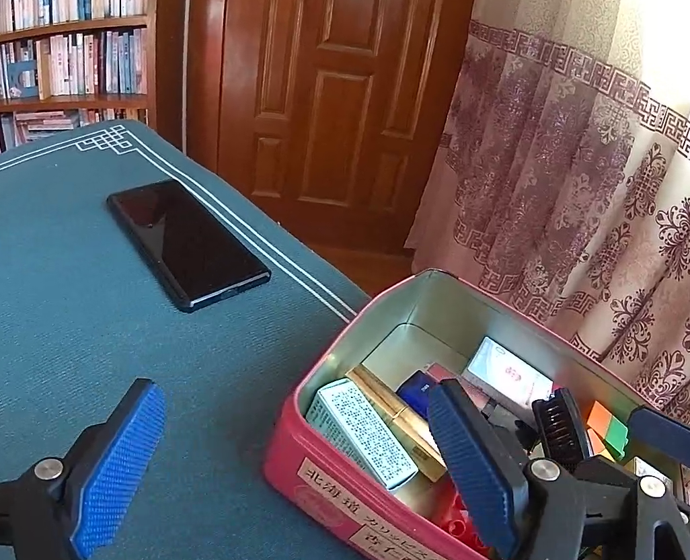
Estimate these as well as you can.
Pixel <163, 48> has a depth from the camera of 96.7 cm.
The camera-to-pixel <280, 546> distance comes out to 17.0 cm.
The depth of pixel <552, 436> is 21.8 cm.
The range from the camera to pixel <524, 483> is 7.2 cm.
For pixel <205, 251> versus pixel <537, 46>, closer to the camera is pixel <205, 251>.
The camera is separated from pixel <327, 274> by 33.8 cm.
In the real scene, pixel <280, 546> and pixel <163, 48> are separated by 122.4 cm, point to point.
